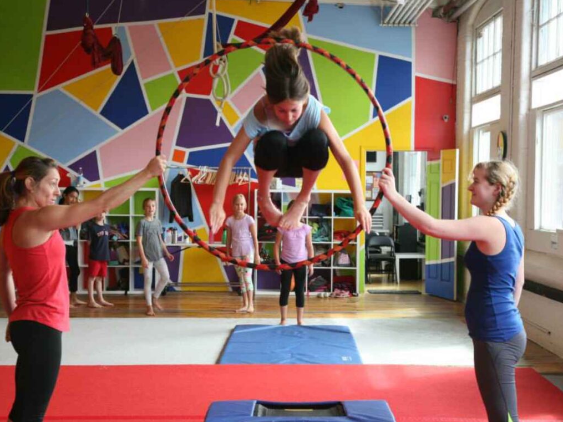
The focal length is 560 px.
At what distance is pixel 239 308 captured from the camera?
6.87m

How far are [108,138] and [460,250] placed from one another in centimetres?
522

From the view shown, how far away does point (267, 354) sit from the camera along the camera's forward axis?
468 cm

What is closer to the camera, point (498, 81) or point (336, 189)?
point (498, 81)

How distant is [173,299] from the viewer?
7535 mm

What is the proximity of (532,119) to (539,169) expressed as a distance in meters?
0.52

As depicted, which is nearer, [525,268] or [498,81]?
[525,268]

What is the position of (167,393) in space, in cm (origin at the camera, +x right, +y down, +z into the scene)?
(-75, 121, 370)

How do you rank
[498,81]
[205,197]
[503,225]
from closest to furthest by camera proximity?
[503,225], [498,81], [205,197]

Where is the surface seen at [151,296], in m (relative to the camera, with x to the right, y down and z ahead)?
(-1.59, 1.05, 6.83)

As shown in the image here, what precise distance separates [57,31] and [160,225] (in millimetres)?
3478

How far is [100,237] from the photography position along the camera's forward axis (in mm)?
6984

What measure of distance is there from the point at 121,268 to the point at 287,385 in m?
4.89

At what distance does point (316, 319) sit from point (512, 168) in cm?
407

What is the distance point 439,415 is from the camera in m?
3.33

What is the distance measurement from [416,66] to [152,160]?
656 cm

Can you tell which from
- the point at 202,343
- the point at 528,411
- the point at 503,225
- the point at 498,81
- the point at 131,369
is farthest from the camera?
the point at 498,81

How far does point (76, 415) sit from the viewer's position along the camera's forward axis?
334 centimetres

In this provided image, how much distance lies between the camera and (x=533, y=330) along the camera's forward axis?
216 inches

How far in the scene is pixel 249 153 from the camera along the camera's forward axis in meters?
8.07

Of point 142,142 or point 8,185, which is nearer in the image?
point 8,185

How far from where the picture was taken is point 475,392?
12.2 ft

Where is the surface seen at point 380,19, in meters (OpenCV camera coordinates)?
(1.42, -2.74, 7.99)
